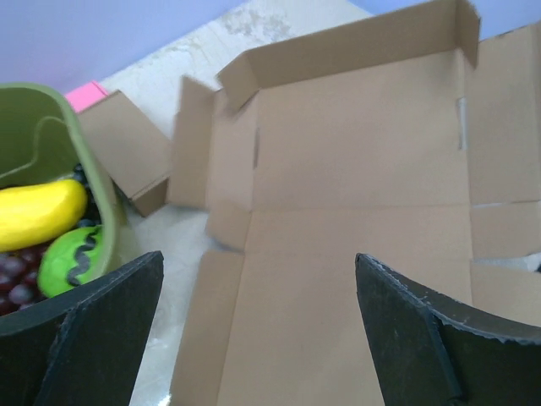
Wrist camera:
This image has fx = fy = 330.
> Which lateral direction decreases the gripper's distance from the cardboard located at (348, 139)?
Right
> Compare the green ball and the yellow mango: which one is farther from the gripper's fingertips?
The yellow mango
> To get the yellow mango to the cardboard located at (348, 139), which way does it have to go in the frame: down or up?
Up
